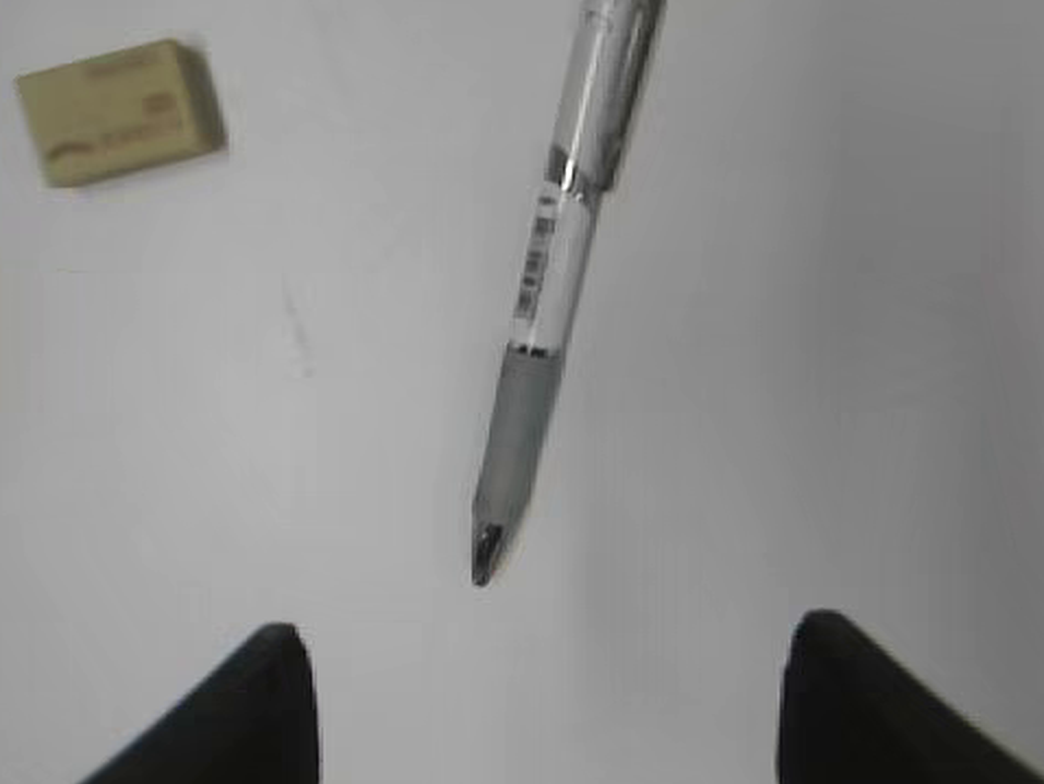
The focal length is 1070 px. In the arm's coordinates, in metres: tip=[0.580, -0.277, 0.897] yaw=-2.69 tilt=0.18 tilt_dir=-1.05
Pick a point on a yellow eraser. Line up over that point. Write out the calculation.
Yellow eraser: pixel (136, 108)
Spot straight below the gripper: (552, 463)
Offset right in the picture: about -0.079 m
Offset up in the picture: about 0.072 m
Picture right, in the arm's axes = (cos(yaw), sin(yaw)) = (cos(-2.69), sin(-2.69)) = (-0.900, -0.436)
Picture up, in the arm's axes = (-sin(yaw), cos(yaw)) = (0.436, -0.900)
Move = offset right * picture right + offset up * picture up = -0.079 * (-0.900, -0.436) + 0.072 * (0.436, -0.900) = (0.102, -0.030) m
Goal = tip + move = (0.580, -0.277) + (0.102, -0.030) = (0.682, -0.307) m
Distance to move = sqrt(0.102^2 + (-0.030)^2) = 0.106 m
Lined up before the move (within 0.02 m)? 0.106 >= 0.02, so no
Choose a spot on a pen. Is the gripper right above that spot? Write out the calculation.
Pen: pixel (612, 46)
Spot straight below the gripper: (552, 463)
Offset right in the picture: about 0.011 m
Offset up in the picture: about 0.084 m
Picture right, in the arm's axes = (cos(yaw), sin(yaw)) = (cos(-2.69), sin(-2.69)) = (-0.900, -0.436)
Picture up, in the arm's axes = (-sin(yaw), cos(yaw)) = (0.436, -0.900)
Move = offset right * picture right + offset up * picture up = 0.011 * (-0.900, -0.436) + 0.084 * (0.436, -0.900) = (0.027, -0.080) m
Goal = tip + move = (0.580, -0.277) + (0.027, -0.080) = (0.607, -0.357) m
Distance to move = sqrt(0.027^2 + (-0.080)^2) = 0.084 m
Lined up (within 0.02 m)? 0.084 >= 0.02, so no
